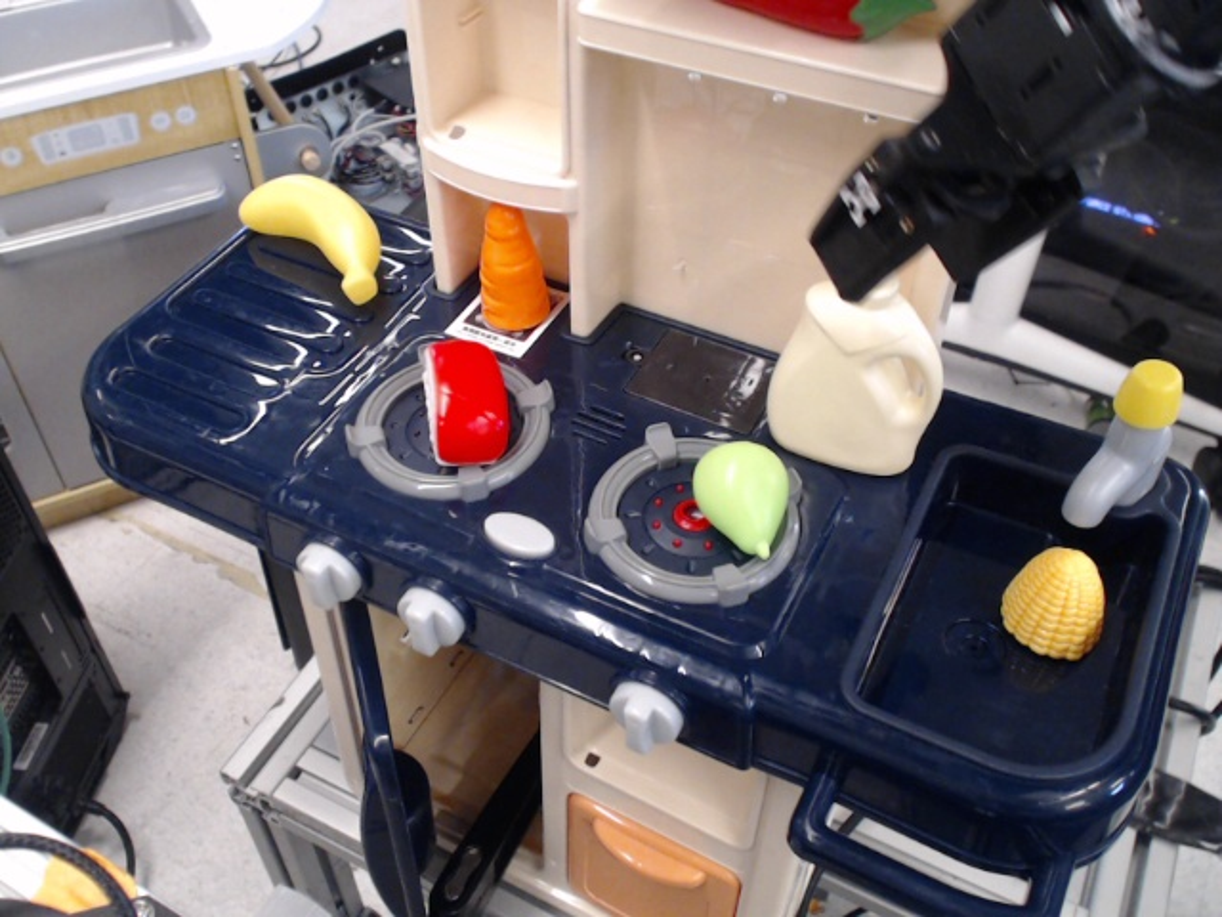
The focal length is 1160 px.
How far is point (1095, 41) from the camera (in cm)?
29.1
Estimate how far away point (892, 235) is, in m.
0.32
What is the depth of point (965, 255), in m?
0.39
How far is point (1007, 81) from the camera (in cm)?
31.3
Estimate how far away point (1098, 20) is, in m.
0.29
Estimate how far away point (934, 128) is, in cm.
30.3
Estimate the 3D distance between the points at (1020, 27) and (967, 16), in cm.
1.8
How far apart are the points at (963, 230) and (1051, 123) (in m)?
0.08
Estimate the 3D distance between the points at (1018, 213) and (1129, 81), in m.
0.08
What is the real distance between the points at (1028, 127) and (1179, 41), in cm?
4.3
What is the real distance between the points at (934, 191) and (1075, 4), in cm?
5.6
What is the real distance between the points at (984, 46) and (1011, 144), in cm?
2.8
